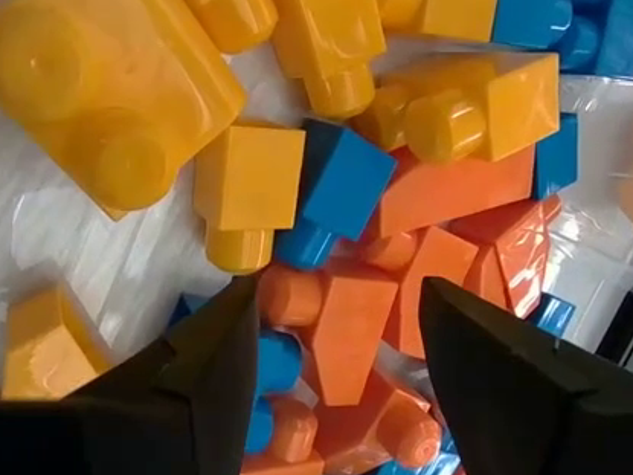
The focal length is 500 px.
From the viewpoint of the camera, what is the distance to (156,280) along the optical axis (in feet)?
0.660

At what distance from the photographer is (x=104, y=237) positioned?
0.185 meters

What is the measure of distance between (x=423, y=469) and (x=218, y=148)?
0.718ft

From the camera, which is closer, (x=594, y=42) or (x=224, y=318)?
(x=224, y=318)

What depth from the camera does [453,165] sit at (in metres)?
0.225

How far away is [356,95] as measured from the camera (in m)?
0.198

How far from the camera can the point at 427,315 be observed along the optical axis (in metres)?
0.104

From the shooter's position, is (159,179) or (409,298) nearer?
(159,179)

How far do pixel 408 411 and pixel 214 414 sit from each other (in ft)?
0.623

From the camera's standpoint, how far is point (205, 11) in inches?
6.07

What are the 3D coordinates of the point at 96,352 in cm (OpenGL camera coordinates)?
(-8.3, -4.3, -18.3)

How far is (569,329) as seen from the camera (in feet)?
1.253

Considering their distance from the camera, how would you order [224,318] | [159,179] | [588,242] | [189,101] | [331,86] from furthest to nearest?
[588,242] → [331,86] → [189,101] → [159,179] → [224,318]

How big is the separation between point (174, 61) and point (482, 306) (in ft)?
0.364

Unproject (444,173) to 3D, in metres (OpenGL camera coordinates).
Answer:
(0.057, 0.029, -0.224)

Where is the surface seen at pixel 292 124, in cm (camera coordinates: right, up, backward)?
(-1.1, 4.9, -21.2)

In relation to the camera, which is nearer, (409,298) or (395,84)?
(395,84)

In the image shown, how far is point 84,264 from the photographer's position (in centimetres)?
18.4

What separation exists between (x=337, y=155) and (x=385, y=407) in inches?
4.99

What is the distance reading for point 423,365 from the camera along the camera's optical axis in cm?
29.9

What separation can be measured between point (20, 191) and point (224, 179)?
0.233ft

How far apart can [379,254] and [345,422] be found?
8.7 cm

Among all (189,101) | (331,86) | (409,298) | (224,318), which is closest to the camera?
(224,318)
